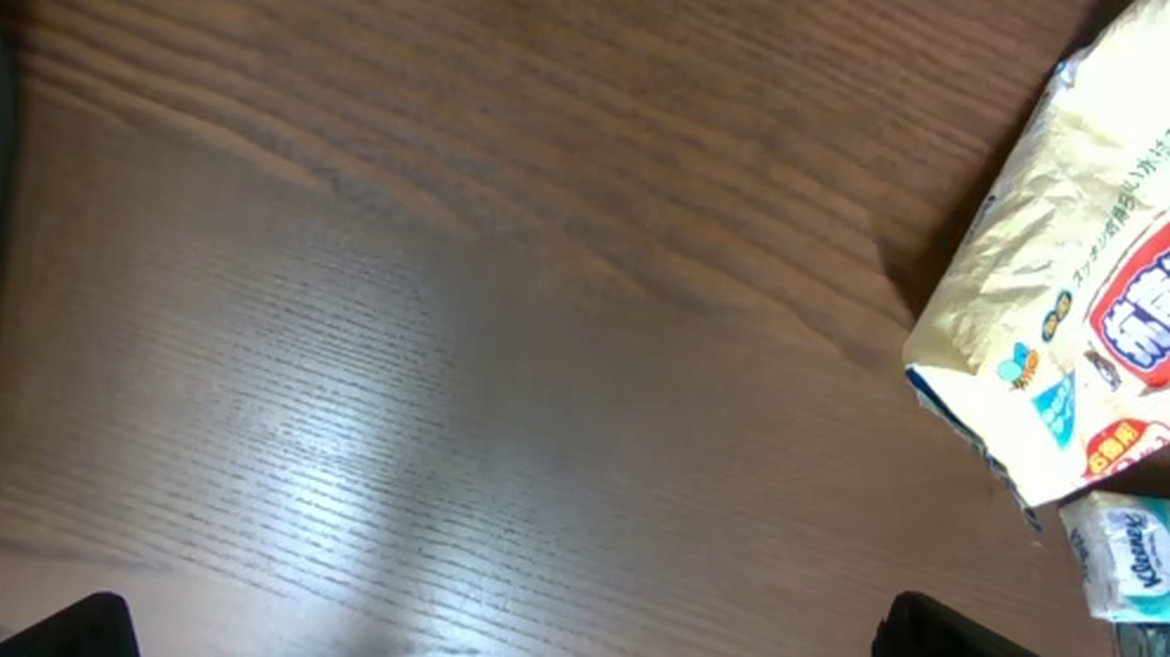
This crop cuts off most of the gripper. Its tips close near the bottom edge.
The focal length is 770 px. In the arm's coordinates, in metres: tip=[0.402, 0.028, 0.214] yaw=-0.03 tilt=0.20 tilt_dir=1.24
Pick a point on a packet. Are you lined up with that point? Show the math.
Packet: at (1159, 547)
Where the gripper would land: (466, 305)
Gap right in the image ≈ 0.288 m
Gap up in the image ≈ -0.096 m
Image right, in the arm's axes = (cos(yaw), sin(yaw)) = (cos(-0.03), sin(-0.03)) = (1.000, -0.030)
Image up, in the arm's axes = (-sin(yaw), cos(yaw)) = (0.030, 1.000)
Move = gap right × image right + gap up × image up = 0.288 × (1.000, -0.030) + (-0.096) × (0.030, 1.000) = (0.285, -0.105) m
Target = tip + move = (0.402, 0.028) + (0.285, -0.105) = (0.687, -0.077) m
Length of the move = √(0.285² + (-0.105)²) = 0.304 m
Lined up (within 0.02 m)? 0.304 ≥ 0.02, so no
